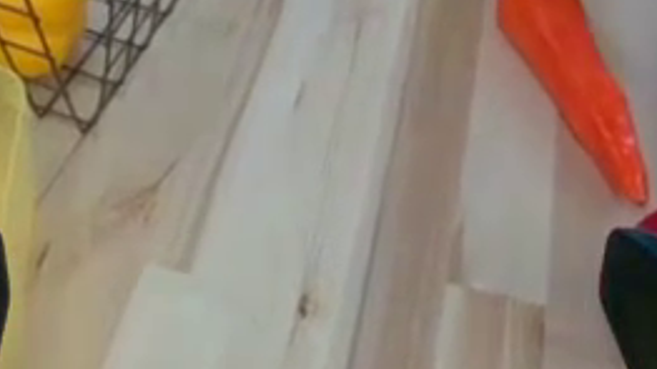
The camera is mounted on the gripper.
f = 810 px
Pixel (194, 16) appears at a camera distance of 448 millimeters.
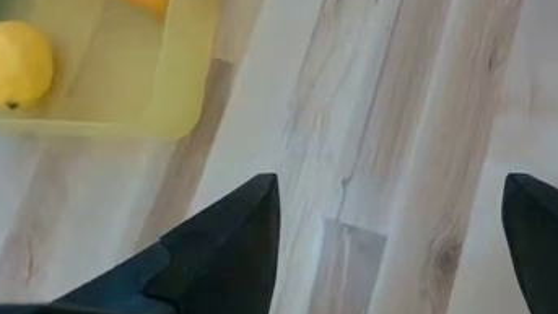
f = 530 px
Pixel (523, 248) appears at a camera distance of 93 millimeters.
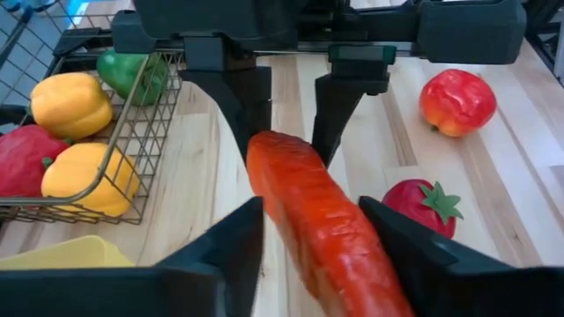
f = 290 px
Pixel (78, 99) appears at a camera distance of 341 millimeters.
